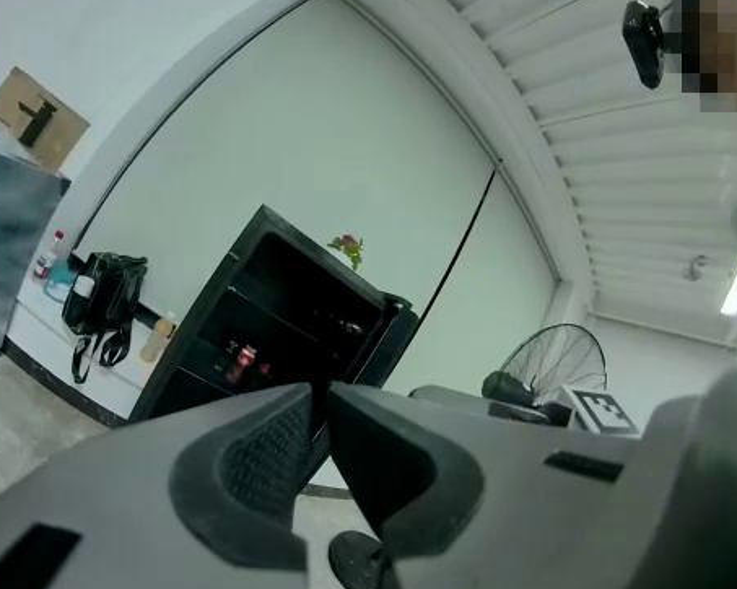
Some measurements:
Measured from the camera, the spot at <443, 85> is 1.382 m away.
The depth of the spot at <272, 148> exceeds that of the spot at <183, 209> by 0.138 m.
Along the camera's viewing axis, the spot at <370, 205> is 1.246 m out.
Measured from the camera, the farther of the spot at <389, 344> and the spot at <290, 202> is the spot at <290, 202>.
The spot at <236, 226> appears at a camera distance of 0.932 m.
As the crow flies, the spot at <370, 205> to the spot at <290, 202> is 0.427 m.
